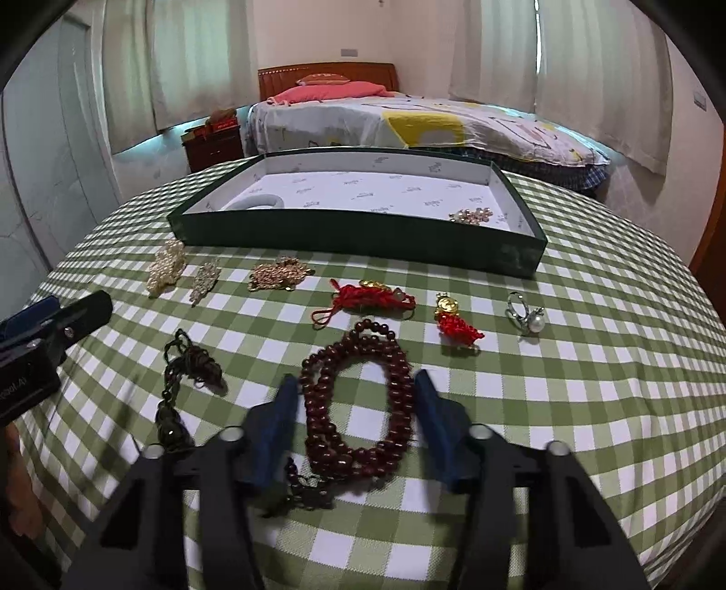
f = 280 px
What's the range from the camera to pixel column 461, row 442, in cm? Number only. 7.3
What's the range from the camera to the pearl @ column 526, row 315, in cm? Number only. 14.0
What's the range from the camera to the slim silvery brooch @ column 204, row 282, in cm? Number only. 18.7
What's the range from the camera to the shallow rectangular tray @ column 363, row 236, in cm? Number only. 18.9
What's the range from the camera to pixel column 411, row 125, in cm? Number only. 48.8
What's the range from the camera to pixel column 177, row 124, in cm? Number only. 150.7
